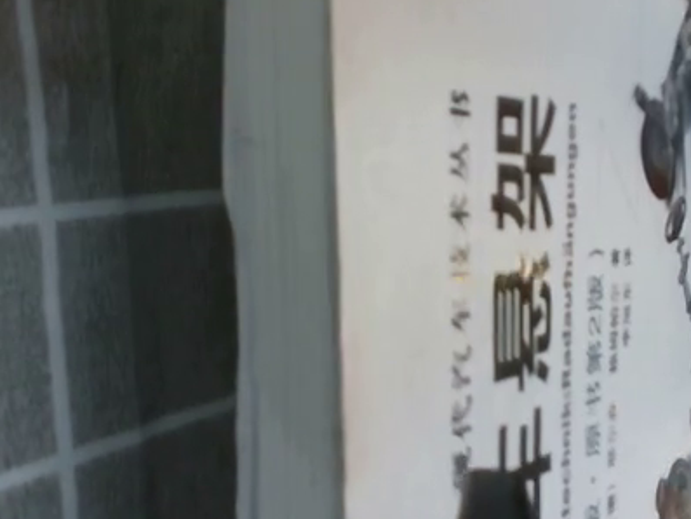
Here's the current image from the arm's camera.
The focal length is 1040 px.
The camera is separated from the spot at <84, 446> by 17.2cm.
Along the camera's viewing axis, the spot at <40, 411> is 16.6cm out.
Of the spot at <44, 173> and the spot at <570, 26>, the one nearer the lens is the spot at <44, 173>.
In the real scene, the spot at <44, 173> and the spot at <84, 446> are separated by 4.4cm, point to point.
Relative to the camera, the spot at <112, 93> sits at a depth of 17.5cm.
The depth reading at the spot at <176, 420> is 18.7cm.
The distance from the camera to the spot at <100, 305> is 17.4cm.
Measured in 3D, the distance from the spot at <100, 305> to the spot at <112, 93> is 3.5cm.
